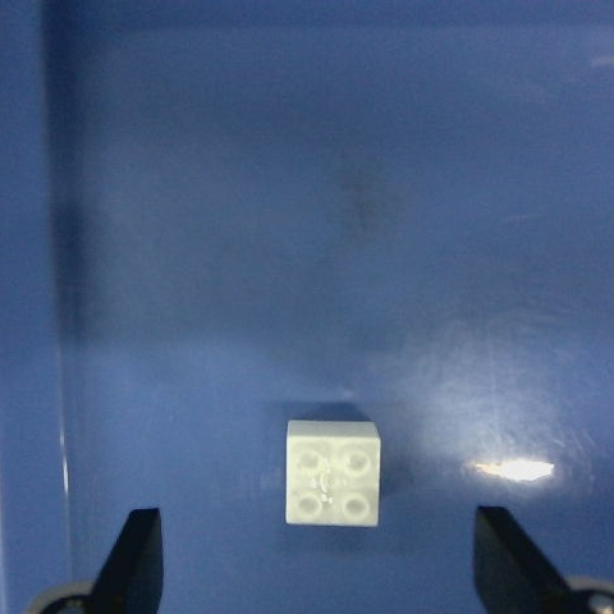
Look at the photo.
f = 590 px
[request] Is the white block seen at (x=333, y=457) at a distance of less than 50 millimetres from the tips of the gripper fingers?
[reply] nope
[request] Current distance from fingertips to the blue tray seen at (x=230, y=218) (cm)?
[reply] About 12.3 centimetres.
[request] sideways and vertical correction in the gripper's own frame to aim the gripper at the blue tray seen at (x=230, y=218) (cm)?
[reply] 3.1 centimetres left, 8.5 centimetres up.
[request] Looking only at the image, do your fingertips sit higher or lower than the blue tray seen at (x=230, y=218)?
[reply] Lower.
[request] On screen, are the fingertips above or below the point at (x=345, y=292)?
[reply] Below.
